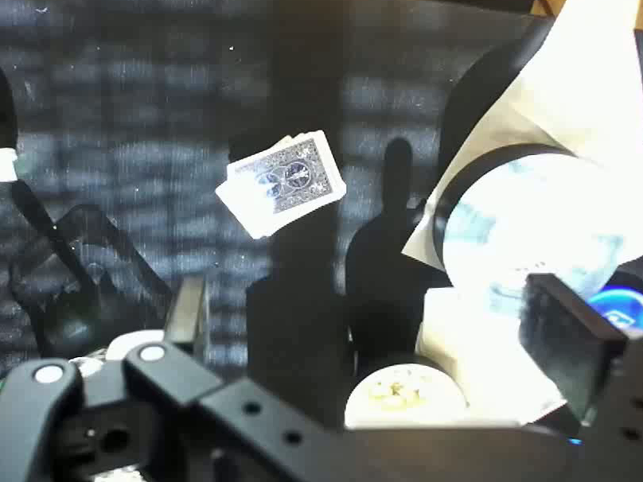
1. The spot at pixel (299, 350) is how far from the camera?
about 61.9 centimetres
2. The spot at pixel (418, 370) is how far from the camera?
about 60.2 centimetres
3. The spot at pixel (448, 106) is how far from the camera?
about 53.1 centimetres
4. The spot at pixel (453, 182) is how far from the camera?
about 55.3 centimetres
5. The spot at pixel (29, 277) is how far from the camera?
about 57.7 centimetres
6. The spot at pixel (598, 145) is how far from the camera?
about 53.0 centimetres
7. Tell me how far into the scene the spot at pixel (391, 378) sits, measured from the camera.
about 60.9 centimetres
